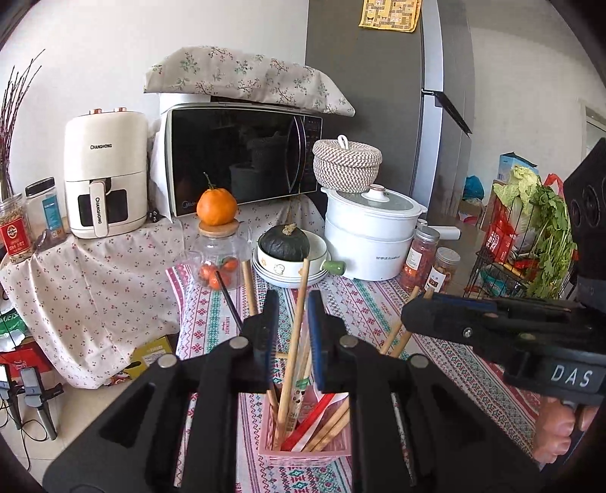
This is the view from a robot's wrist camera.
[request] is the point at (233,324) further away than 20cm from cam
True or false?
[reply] True.
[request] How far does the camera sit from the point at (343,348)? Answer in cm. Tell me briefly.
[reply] Close to 7.3cm.
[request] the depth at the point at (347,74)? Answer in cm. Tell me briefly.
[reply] I'd say 70.2cm.
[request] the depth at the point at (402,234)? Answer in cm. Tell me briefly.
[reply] The camera is 45.4cm from the point at (402,234).
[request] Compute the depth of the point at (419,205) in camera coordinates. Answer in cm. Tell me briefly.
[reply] Roughly 49.6cm.
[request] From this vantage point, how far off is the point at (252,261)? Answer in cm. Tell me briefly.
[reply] 50.9cm or so.
